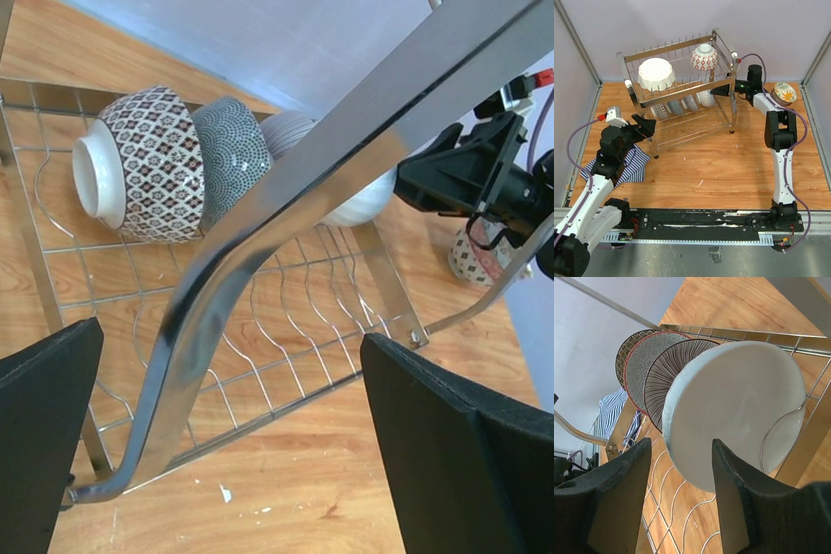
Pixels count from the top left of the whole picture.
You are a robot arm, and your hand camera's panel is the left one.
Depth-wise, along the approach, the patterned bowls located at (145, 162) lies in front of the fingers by 0.154 m.
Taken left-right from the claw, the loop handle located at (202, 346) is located 0.008 m left.
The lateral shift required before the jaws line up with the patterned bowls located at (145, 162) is 0.057 m left.
